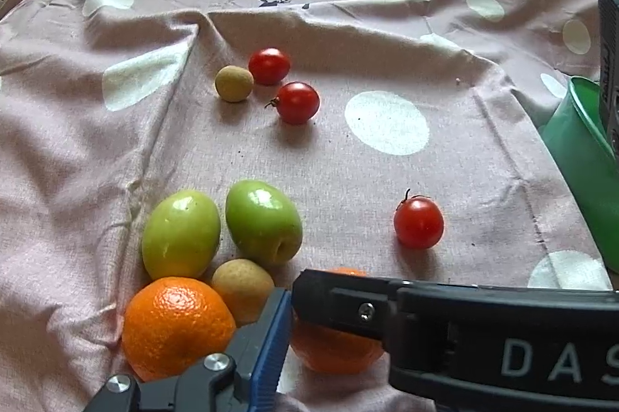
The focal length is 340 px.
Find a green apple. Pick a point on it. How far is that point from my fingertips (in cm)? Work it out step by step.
Where the fingertips would meet: pixel (357, 301), depth ≈ 13.1 cm
Green apple: pixel (262, 218), depth ≈ 14.4 cm
Forward = object depth − fingertip depth = 14.4 − 13.1 = 1.3 cm
Right of the fingertips ≈ -4.1 cm
Down from the fingertips ≈ -3.2 cm
Distance = √(forward² + right² + down²) = √(1.3² + (-4.1)² + (-3.2)²) = 5.4 cm
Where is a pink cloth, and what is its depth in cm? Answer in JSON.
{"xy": [439, 27], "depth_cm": 38.8}
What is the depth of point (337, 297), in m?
0.093
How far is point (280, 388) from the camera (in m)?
0.127
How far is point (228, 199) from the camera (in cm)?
15.2
